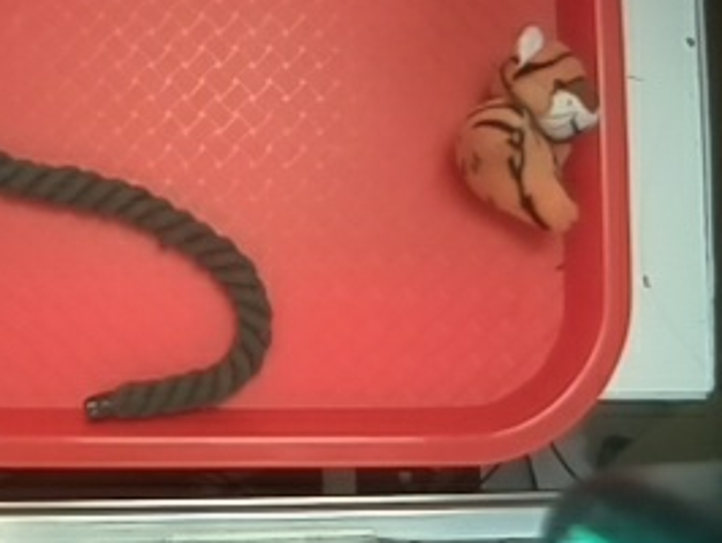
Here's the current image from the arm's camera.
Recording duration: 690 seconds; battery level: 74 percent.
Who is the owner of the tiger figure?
The photo does not show who owns the tiger figure, so I cannot tell.

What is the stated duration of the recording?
The stated duration of the recording is 690 seconds.

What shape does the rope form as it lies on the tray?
The rope forms a curve resembling a hook.

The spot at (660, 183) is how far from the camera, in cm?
Around 32.6 centimetres.

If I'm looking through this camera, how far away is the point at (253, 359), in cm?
Somewhere near 28.9 centimetres.

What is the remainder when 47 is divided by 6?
The remainder is 5.

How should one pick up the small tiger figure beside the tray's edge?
Grasp its body gently from above.

